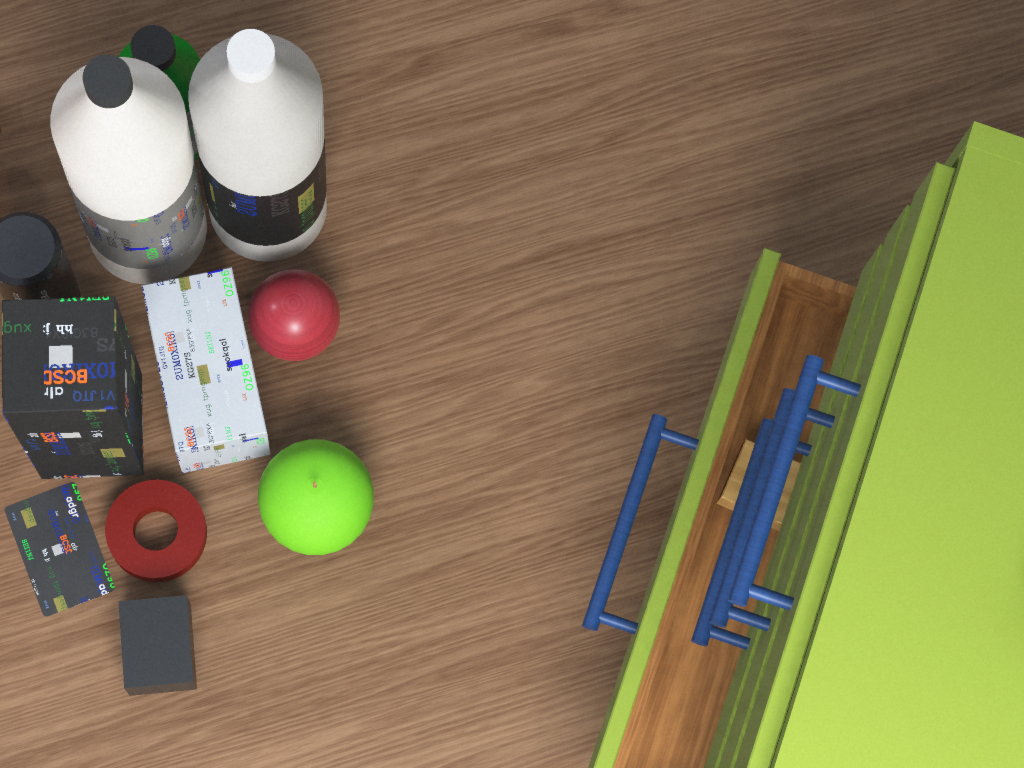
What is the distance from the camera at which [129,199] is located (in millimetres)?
1657

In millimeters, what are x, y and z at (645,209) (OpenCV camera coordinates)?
(101, -131, 1887)

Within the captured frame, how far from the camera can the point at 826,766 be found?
1368 mm

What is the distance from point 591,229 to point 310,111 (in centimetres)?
31.8

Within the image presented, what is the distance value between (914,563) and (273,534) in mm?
539

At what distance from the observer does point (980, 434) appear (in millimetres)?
1418

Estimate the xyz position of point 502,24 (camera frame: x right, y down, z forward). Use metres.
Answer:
(-0.007, -0.275, 1.916)

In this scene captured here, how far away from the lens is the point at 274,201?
1.73m

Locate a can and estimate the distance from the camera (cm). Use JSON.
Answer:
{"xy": [33, 260], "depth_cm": 171.1}

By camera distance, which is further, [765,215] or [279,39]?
[765,215]

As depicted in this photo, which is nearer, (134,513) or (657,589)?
(657,589)

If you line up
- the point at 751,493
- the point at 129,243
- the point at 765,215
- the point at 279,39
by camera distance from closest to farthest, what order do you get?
the point at 751,493 → the point at 279,39 → the point at 129,243 → the point at 765,215

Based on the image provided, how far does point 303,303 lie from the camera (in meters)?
1.78

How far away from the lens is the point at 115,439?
66.86 inches

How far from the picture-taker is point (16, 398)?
1.61m

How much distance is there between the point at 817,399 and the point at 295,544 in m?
0.38

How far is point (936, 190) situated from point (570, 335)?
44.7 centimetres

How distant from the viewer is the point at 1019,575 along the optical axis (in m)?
1.40
